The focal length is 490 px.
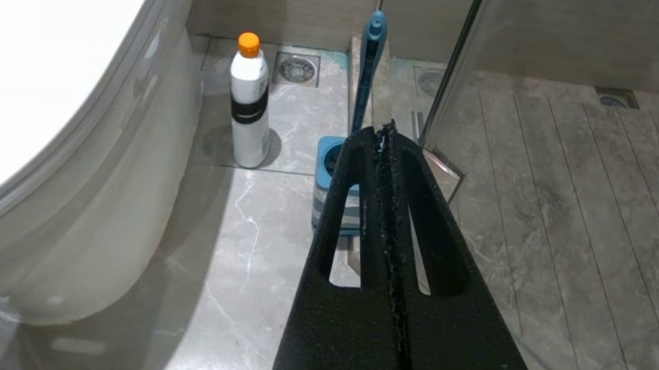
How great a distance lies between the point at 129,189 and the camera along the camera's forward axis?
0.682 m

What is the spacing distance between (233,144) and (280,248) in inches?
9.20

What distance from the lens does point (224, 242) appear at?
2.706ft

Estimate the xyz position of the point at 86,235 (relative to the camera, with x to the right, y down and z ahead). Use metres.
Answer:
(-0.292, 0.061, 0.584)

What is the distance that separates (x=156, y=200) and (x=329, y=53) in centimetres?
52.5

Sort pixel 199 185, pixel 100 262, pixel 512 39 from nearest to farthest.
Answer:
pixel 512 39 → pixel 100 262 → pixel 199 185

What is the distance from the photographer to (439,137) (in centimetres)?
53.9

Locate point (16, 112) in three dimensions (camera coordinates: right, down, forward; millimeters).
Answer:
(-256, -60, 394)

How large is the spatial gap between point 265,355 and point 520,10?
580mm

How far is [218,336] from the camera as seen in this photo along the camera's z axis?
2.432 ft

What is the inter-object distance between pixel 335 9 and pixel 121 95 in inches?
25.42

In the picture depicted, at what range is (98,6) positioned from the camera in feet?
1.563

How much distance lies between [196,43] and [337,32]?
0.315m

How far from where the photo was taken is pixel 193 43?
1.069m

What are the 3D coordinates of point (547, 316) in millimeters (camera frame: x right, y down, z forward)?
(345, 208, 769)

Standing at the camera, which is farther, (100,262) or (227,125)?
(227,125)

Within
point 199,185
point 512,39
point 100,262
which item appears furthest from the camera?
point 199,185

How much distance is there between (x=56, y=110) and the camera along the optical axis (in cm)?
40.2

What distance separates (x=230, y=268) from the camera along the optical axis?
80.2cm

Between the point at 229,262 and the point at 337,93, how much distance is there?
44.3cm

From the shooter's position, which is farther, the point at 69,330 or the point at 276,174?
the point at 276,174

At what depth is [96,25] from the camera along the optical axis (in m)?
0.462

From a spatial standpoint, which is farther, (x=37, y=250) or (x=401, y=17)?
(x=401, y=17)
